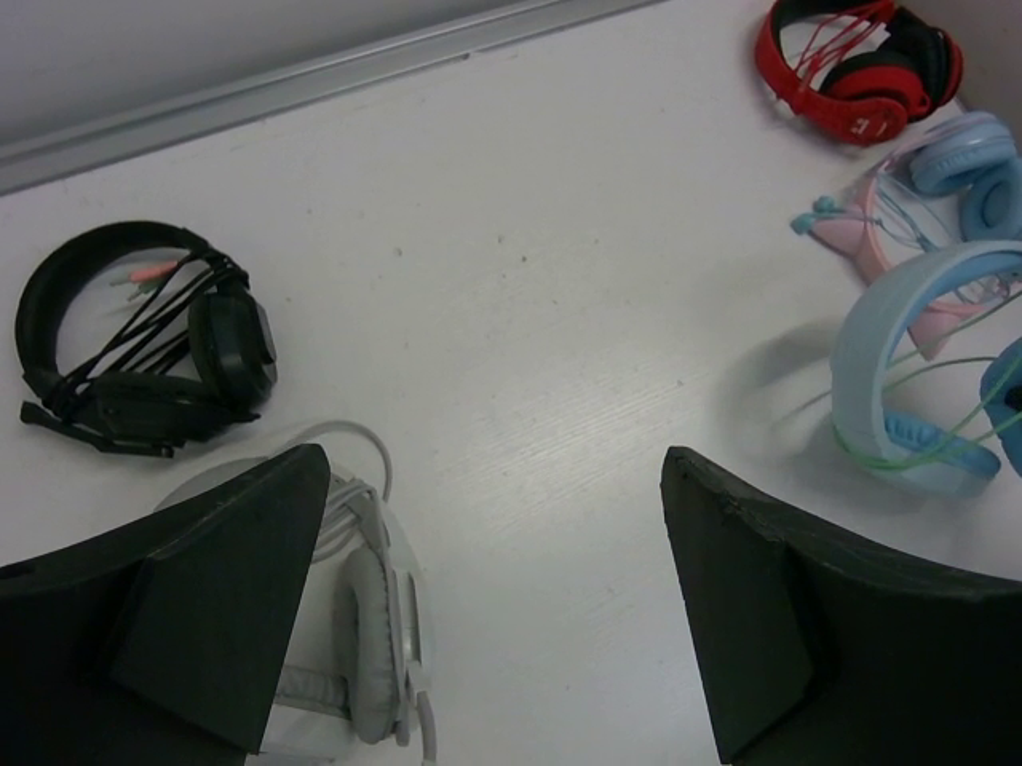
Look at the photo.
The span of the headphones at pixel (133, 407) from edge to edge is 0.177 metres.
